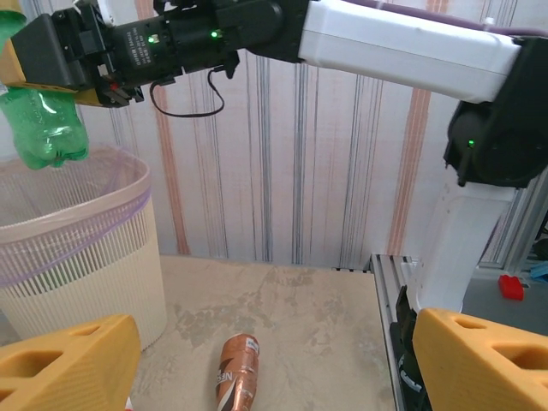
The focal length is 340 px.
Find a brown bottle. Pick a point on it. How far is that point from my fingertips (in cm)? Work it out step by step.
Where the fingertips would meet: pixel (273, 325), depth ≈ 9.4 cm
Brown bottle: pixel (238, 368), depth ≈ 46.8 cm
Ahead = object depth − fingertip depth = 46.8 − 9.4 = 37.4 cm
Right of the fingertips ≈ -4.6 cm
Down from the fingertips ≈ 19.9 cm
Straight-line distance = √(ahead² + right² + down²) = √(37.4² + (-4.6)² + 19.9²) = 42.6 cm
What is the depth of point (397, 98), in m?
0.630
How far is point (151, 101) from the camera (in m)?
0.679
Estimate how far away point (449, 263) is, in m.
0.380
